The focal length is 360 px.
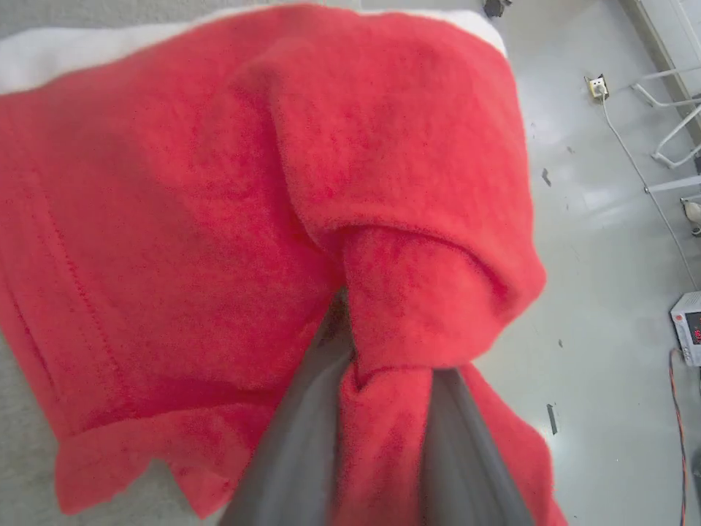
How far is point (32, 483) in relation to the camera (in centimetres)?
10.2

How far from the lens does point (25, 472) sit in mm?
101

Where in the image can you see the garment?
[152,220]

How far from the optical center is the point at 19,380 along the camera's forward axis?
10.5 cm

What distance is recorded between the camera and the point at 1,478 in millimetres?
98
